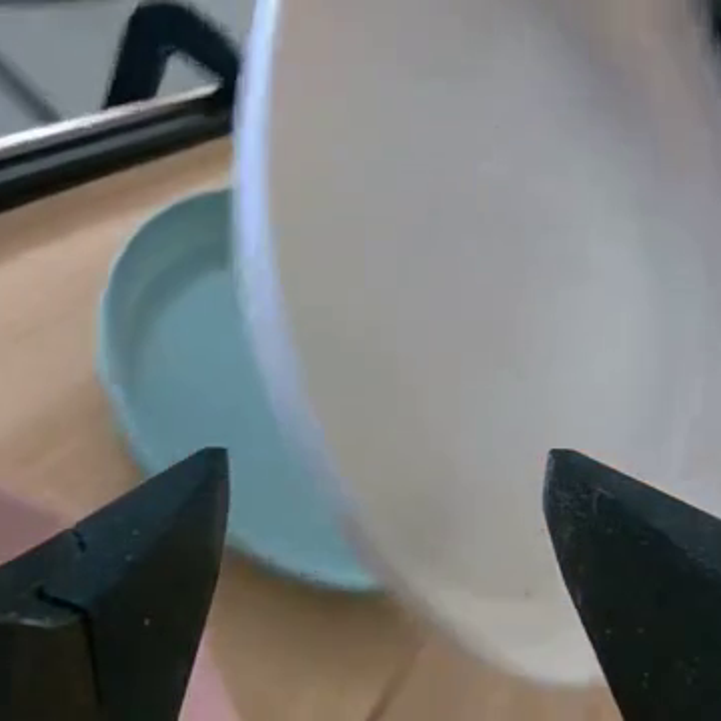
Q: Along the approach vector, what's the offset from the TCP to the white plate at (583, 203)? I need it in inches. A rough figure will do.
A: ~4 inches
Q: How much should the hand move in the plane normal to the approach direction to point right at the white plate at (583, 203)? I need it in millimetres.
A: 65 millimetres to the right; 35 millimetres up
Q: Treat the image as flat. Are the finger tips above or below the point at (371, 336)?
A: below
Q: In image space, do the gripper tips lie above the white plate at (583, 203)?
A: no
